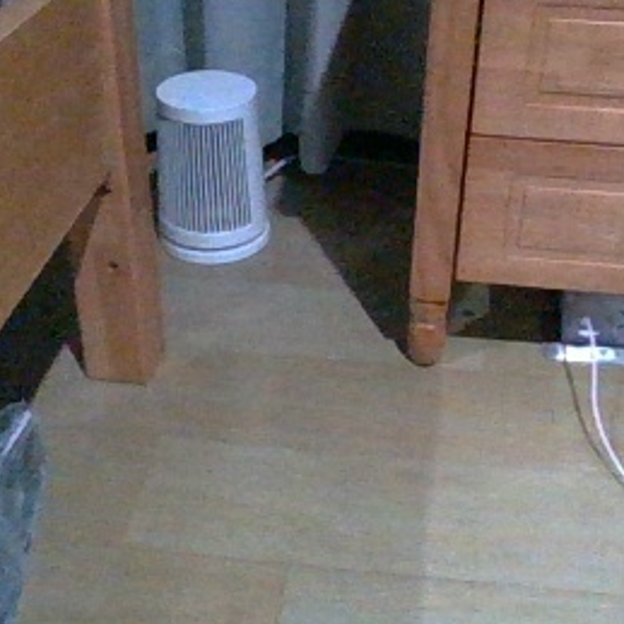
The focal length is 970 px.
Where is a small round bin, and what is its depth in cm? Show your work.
Location: (213, 215)
Endpoints: (208, 70), (215, 263)
Apparent size = √((215 - 208)² + (263 - 70)²) = 193 px
Physical size ≈ 21.1 cm
Depth = focal length · physical size / apparent size = 970 · 21.1 / 193 = 106.0 cm
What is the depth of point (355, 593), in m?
0.730
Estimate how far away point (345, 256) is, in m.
1.133
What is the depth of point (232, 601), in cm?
72.7
